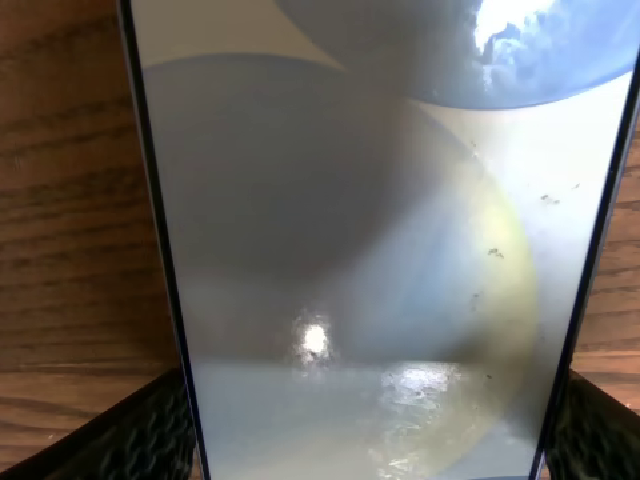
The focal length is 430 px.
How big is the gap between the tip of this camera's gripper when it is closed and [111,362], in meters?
0.053

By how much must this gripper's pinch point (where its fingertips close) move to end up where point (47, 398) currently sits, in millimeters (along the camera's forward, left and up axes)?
(9, 69, -2)

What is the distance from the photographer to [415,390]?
0.082 metres

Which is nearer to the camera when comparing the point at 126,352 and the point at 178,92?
the point at 178,92

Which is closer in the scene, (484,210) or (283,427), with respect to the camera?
(484,210)

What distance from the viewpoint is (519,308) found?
0.073m

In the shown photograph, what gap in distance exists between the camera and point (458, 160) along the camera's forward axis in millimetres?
64

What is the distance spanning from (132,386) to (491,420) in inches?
3.06

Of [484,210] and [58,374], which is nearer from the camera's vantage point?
[484,210]

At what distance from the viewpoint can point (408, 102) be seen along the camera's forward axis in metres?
0.062

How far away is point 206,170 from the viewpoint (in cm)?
7.0

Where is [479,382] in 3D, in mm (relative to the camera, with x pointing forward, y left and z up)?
(80, -30, -27)

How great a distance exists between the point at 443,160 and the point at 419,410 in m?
0.049

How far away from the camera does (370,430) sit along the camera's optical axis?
8.7 cm

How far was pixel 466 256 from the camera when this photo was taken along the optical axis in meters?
0.070

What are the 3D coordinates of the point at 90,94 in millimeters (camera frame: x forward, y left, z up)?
(75, 38, 24)

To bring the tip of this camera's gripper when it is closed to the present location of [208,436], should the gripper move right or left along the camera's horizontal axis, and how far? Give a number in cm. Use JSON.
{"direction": "left", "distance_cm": 3.0}

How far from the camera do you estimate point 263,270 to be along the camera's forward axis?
0.246ft

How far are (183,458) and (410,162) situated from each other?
0.239 feet

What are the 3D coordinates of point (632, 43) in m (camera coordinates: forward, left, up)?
(0.056, -0.043, 0.027)

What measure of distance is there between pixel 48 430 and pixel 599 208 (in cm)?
12.7

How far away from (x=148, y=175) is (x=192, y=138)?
0.010 m

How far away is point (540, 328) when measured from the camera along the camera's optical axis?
2.93 inches
